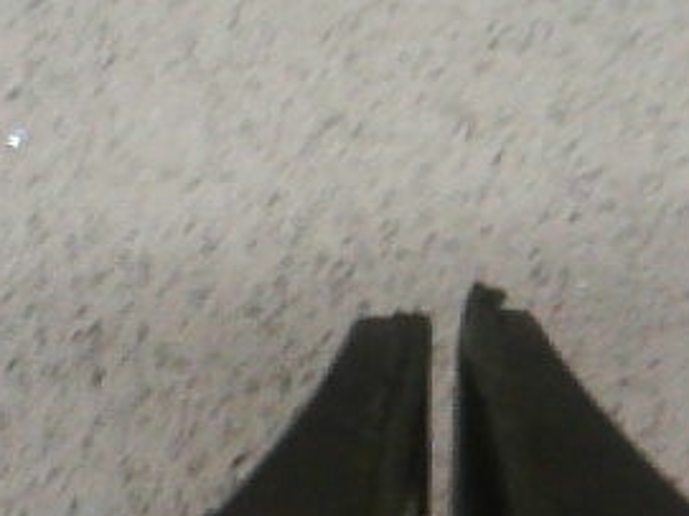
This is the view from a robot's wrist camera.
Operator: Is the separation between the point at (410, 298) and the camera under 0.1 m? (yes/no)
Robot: No
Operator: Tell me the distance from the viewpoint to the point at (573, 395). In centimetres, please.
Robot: 10.3 cm, roughly.
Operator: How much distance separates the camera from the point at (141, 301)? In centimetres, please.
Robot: Depth: 25.5 cm.
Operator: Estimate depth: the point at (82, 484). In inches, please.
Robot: The depth is 9.7 in.
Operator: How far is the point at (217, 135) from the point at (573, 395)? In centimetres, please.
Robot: 17.2 cm or so.
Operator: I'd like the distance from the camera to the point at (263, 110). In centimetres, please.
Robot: Around 26.5 cm.
